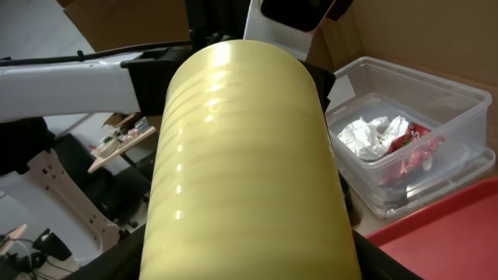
How far apart sideways are the gripper tips and the red tray seen at (441, 241), and in what direction in mm?
=> 247 mm right
How far must the end effector move forward until its tips are level with the red tray seen at (441, 241) in mm?
=> 165 mm
Measure how far the red tray seen at (441, 241) sits above or below the gripper's centerline in the wrist view. I need it in mm.
=> 179 mm down
